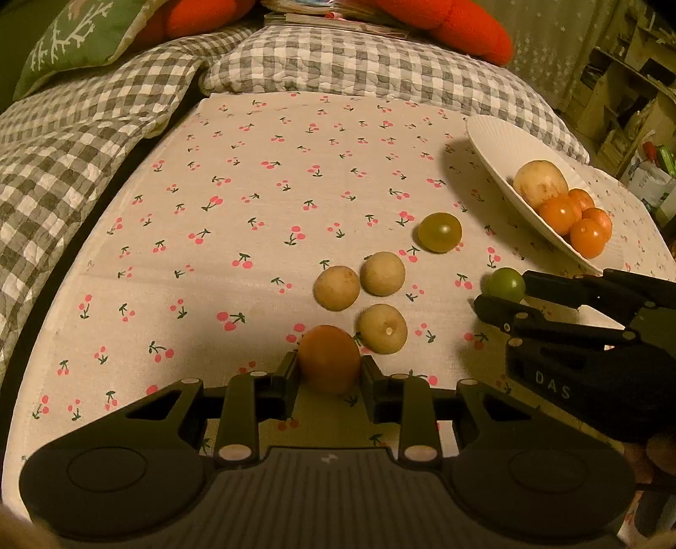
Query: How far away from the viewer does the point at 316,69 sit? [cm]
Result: 32.3 cm.
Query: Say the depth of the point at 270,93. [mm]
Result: 331 mm.
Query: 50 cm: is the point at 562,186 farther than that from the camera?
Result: No.
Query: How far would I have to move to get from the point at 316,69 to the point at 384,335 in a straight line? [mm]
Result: 343 mm.
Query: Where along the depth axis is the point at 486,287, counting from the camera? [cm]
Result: 19.9 cm.
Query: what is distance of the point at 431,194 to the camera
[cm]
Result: 25.3 cm.
